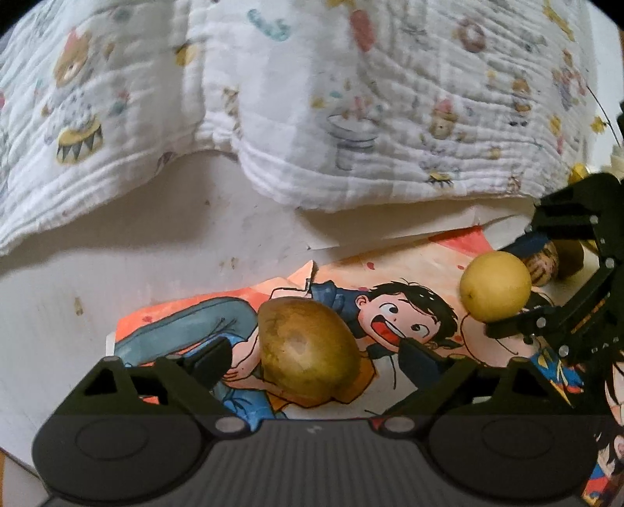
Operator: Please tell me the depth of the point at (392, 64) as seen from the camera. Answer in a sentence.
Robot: I'd estimate 14cm.
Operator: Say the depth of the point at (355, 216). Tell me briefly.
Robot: Maybe 20cm.
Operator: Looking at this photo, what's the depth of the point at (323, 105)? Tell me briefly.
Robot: 11cm.
